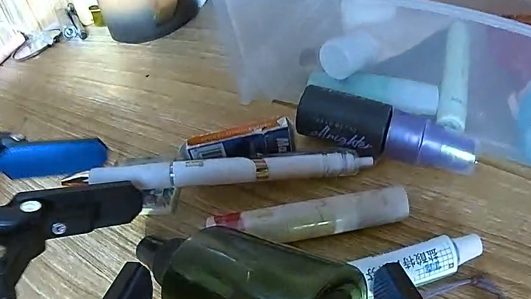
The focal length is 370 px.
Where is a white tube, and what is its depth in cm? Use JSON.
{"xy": [429, 260], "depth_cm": 12.2}
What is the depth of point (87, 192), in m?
0.129
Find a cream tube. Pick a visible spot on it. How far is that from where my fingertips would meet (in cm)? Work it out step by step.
Where the fingertips would meet: pixel (264, 277), depth ≈ 12.9 cm
Cream tube: pixel (289, 222), depth ≈ 14.5 cm
Ahead = object depth - fingertip depth = 14.5 - 12.9 = 1.6 cm
Right of the fingertips ≈ 1.0 cm
Down from the fingertips ≈ -1.8 cm
Straight-line distance = √(ahead² + right² + down²) = √(1.6² + 1.0² + (-1.8)²) = 2.6 cm
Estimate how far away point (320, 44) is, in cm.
16.4
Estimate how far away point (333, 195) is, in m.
0.165
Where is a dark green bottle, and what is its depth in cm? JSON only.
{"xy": [235, 290], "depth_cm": 9.7}
